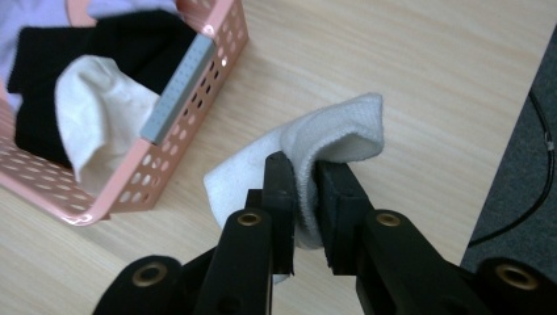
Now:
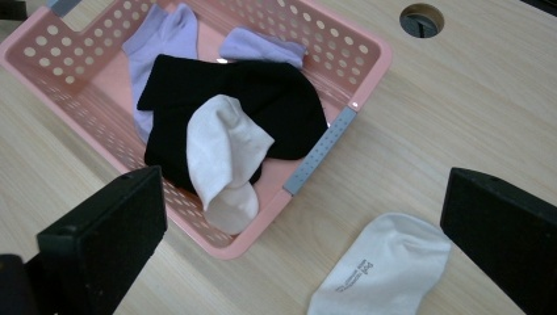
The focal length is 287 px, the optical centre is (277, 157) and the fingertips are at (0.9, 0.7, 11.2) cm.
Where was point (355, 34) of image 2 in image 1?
out of view
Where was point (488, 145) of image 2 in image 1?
[388, 58]
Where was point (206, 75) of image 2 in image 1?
[76, 40]
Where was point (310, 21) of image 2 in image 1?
out of view
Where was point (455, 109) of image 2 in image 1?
[351, 28]
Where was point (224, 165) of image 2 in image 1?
[93, 129]
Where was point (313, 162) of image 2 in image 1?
[169, 101]
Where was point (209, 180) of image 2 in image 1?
[79, 148]
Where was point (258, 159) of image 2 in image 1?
[145, 119]
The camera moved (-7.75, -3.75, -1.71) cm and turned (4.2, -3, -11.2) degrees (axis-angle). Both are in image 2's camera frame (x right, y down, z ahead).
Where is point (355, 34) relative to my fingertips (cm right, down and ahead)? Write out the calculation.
Same point in image 1: out of view, so can't triangulate
Depth by eye ≈ 23.6 cm
Right of the camera = (x - centre x) × depth / focal length = (355 - 277) × 23.6 / 287 = 6.4 cm
Down from the camera = (y - centre y) × depth / focal length = (34 - 157) × 23.6 / 287 = -10.1 cm
Offset = (right, down, depth) - fingertips = (6.4, -10.1, 23.6) - (0.9, 0.7, 11.2) = (5.5, -10.8, 12.4) cm
Would closing now pinch that exact spot? no
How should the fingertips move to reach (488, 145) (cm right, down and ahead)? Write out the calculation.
Same point in image 1: (388, 58)
Lens distortion: small
Without the rotation = (388, 58) rotated by (-4.2, 3, 11.2) degrees = (418, 104)
Shift in x = 418 - 488 = -70 px
Pixels from centre = 418 - 277 = 141 px
Depth = (focal length × move right - pixels from centre × move ahead) / shift = (287 × (-7.75) - 141 × (-1.71)) / (-70) = (-2224.25 - (-241.11)) / (-70) = -1983.14 / (-70) = 28.3 cm
Right of the camera ≈ 21.0 cm
Down from the camera ≈ -1.2 cm
Offset = (right, down, depth) - fingertips = (21.0, -1.2, 28.3) - (0.9, 0.7, 11.2) = (20.1, -1.9, 17.1) cm
Would closing now pinch that exact spot? no
